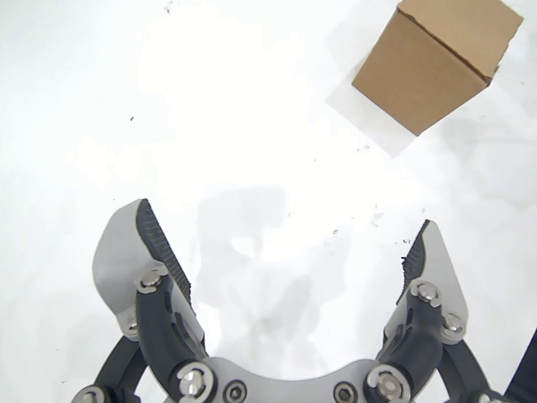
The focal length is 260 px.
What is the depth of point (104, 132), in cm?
20.2
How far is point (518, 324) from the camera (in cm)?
23.3
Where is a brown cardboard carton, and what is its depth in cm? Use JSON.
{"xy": [439, 51], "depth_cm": 17.1}
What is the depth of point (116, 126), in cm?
20.4
